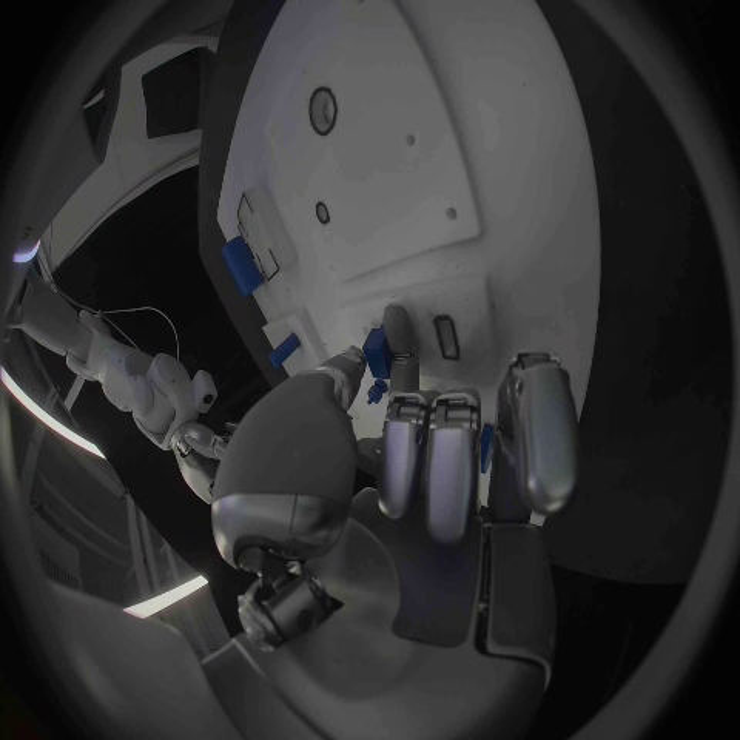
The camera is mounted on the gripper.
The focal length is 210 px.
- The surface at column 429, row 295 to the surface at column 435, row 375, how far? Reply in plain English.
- 45 mm or so.
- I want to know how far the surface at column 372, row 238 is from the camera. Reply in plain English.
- 105 mm.
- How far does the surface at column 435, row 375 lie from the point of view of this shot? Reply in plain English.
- About 131 mm from the camera.
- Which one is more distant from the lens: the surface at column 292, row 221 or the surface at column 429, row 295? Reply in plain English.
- I think the surface at column 292, row 221.
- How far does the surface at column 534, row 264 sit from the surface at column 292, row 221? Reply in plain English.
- roughly 168 mm
